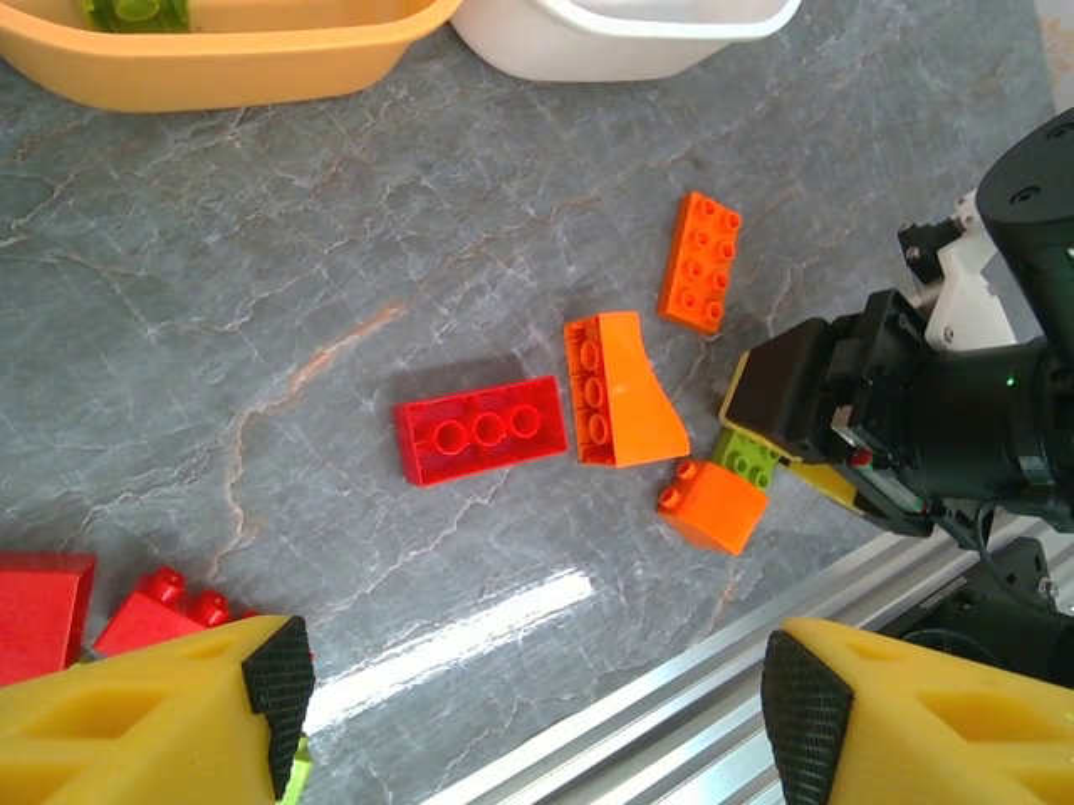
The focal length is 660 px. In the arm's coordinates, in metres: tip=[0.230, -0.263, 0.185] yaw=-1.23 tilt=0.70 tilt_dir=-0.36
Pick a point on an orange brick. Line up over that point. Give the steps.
Orange brick: pixel (714, 507)
Spot straight below the gripper: (320, 525)
Error right in the picture ≈ 0.168 m
Error up in the picture ≈ 0.000 m
Picture right, in the arm's axes = (cos(yaw), sin(yaw)) = (cos(-1.23), sin(-1.23)) = (0.334, -0.942)
Picture up, in the arm's axes = (-sin(yaw), cos(yaw)) = (0.942, 0.334)
Move = error right · picture right + error up · picture up = 0.168 · (0.334, -0.942) + 0.000 · (0.942, 0.334) = (0.056, -0.158) m
New position = tip + move = (0.230, -0.263) + (0.056, -0.158) = (0.286, -0.421) m
Length of the move = √(0.056² + (-0.158)²) = 0.168 m
Lined up already (within 0.02 m)? 0.168 ≥ 0.02, so no
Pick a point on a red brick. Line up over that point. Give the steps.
Red brick: pixel (484, 430)
Spot straight below the gripper: (320, 525)
Error right in the picture ≈ 0.058 m
Error up in the picture ≈ 0.036 m
Picture right, in the arm's axes = (cos(yaw), sin(yaw)) = (cos(-1.23), sin(-1.23)) = (0.334, -0.942)
Picture up, in the arm's axes = (-sin(yaw), cos(yaw)) = (0.942, 0.334)
Move = error right · picture right + error up · picture up = 0.058 · (0.334, -0.942) + 0.036 · (0.942, 0.334) = (0.053, -0.043) m
New position = tip + move = (0.230, -0.263) + (0.053, -0.043) = (0.283, -0.306) m
Length of the move = √(0.053² + (-0.043)²) = 0.068 m
Lined up already (within 0.02 m)? 0.068 ≥ 0.02, so no
